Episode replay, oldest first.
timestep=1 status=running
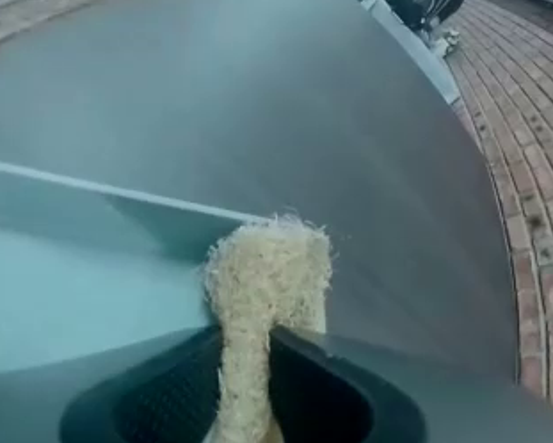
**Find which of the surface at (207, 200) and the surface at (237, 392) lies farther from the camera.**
surface at (207, 200)

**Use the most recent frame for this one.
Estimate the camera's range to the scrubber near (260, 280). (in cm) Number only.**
11.1

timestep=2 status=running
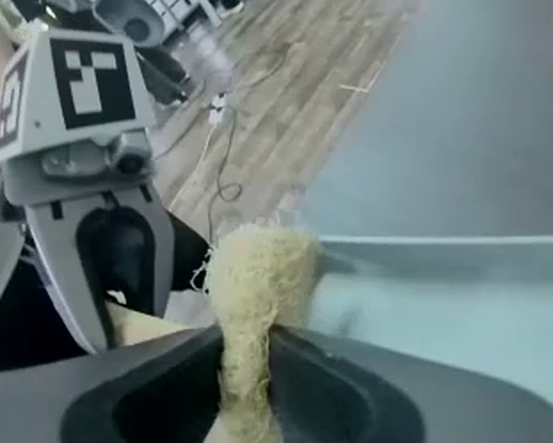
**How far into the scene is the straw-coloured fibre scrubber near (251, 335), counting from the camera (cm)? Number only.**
10.6

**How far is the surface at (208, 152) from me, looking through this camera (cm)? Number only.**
142.3

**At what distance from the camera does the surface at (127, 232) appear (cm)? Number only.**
16.9

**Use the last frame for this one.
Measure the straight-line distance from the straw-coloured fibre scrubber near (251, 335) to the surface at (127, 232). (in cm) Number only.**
11.9

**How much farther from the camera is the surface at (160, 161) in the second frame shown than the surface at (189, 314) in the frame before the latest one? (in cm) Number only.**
146.2

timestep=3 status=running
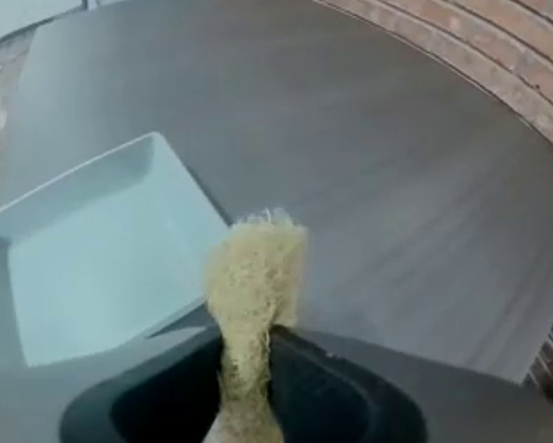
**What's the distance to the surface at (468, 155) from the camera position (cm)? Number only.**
31.6

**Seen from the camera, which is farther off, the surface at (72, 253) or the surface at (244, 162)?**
surface at (244, 162)

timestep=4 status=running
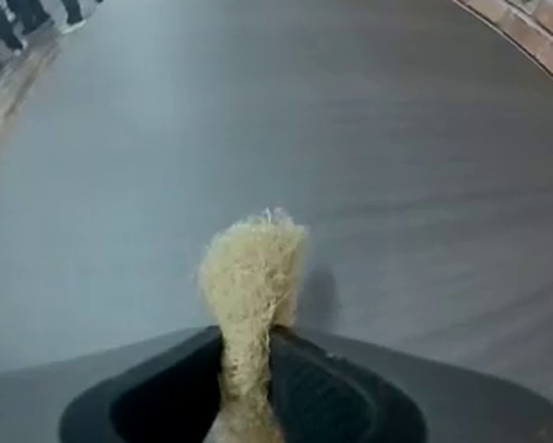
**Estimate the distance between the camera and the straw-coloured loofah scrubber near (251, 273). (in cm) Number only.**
10.6

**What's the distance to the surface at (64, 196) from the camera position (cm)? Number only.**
16.8

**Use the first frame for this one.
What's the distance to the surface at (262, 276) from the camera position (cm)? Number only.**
11.1

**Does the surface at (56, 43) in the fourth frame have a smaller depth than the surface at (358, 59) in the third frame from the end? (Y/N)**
N

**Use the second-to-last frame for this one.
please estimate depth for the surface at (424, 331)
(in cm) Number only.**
19.7

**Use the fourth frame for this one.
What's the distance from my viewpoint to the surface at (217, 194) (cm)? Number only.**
17.7

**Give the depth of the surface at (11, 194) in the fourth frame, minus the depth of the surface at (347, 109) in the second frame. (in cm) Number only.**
-100.3

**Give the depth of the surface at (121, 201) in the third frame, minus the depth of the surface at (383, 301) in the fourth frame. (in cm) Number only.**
7.6

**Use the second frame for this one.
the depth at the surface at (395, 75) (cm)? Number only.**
21.6

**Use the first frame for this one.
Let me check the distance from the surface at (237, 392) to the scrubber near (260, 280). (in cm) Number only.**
4.8

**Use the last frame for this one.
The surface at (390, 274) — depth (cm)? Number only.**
15.8

